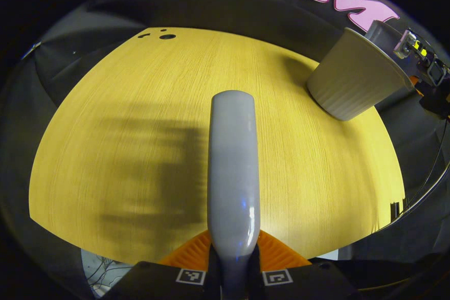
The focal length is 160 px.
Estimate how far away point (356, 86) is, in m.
0.24
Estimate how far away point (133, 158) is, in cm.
19.1
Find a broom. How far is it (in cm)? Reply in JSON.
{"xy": [234, 173], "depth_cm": 10.8}
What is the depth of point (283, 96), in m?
0.32
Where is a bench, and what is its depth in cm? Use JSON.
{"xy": [307, 184], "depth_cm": 25.4}
